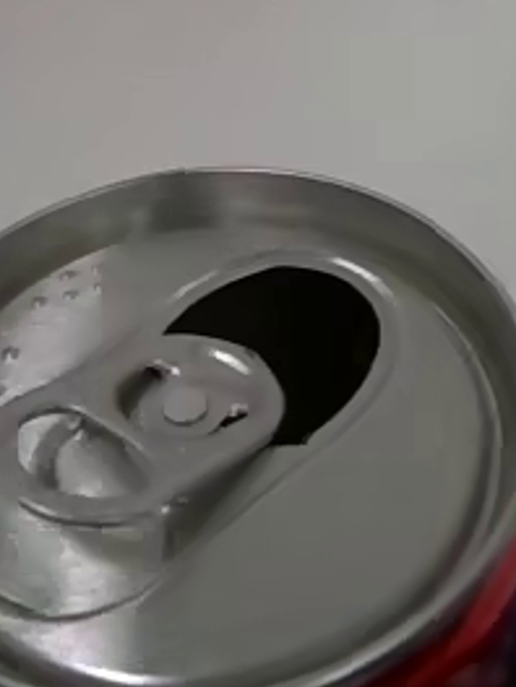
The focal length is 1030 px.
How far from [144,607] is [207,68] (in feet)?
0.84

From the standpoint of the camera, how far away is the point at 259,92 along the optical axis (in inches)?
11.55

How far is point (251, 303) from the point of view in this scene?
0.09 metres

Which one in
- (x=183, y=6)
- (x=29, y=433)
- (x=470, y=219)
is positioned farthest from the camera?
(x=183, y=6)

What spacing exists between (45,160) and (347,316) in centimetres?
20.5

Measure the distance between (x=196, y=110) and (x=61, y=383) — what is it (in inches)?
8.60

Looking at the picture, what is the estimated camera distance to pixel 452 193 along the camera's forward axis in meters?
0.25

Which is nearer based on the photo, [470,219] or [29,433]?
[29,433]

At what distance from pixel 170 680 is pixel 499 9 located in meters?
0.28

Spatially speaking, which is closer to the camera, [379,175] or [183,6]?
[379,175]

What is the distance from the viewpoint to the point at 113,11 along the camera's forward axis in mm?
338

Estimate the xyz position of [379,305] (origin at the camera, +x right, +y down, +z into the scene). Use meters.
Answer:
(0.010, -0.003, 0.089)

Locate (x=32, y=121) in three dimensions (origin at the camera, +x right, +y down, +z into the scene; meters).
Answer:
(-0.067, -0.066, 0.295)

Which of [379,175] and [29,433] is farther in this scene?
[379,175]

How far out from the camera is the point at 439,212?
248mm

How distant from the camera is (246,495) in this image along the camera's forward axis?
7.7cm

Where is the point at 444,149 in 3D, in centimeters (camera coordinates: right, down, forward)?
(4.7, -5.0, 26.5)

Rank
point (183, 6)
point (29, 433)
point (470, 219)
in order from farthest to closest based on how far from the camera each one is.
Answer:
point (183, 6)
point (470, 219)
point (29, 433)

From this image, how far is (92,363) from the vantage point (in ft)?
0.28

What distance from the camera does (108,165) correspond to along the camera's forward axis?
10.86 inches

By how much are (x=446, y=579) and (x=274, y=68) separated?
0.816 feet

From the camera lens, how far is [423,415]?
0.08m

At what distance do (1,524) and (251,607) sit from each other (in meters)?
0.02
